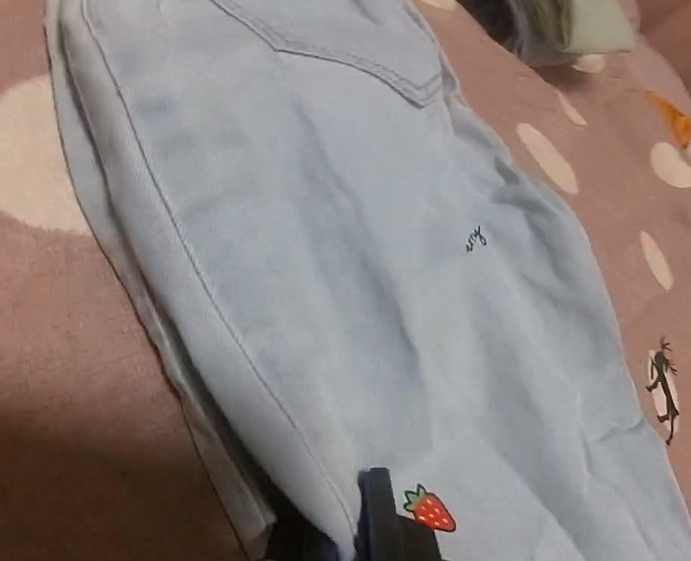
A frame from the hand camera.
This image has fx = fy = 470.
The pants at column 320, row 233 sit 12.6 cm from the camera.
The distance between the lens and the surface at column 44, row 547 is 6.8 cm.
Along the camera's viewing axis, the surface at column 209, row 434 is 9.7 cm out.
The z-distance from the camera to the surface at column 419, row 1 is 33.9 cm.
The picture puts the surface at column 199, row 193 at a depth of 11.0 cm.
